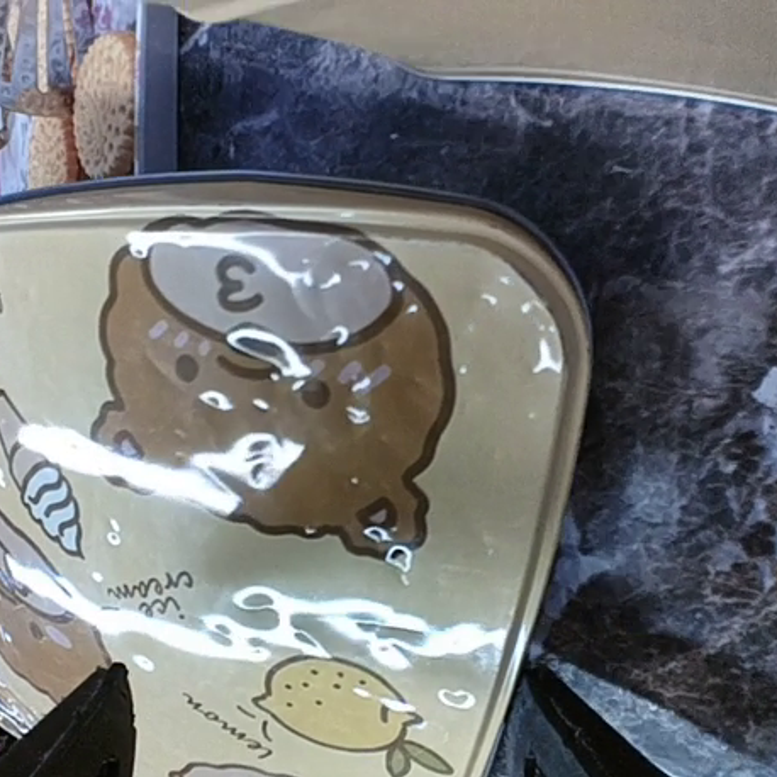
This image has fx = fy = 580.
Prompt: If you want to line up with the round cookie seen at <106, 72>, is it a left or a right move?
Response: Going by the photo, left.

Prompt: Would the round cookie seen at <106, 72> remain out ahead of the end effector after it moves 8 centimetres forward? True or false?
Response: True.

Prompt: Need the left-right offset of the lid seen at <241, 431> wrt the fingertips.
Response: For the lid seen at <241, 431>: 1.2 centimetres to the left.

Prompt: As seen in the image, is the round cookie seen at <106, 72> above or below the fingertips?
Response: In the image, the round cookie seen at <106, 72> is above the fingertips.

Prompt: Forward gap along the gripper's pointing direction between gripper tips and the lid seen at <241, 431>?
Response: 1.3 centimetres more.

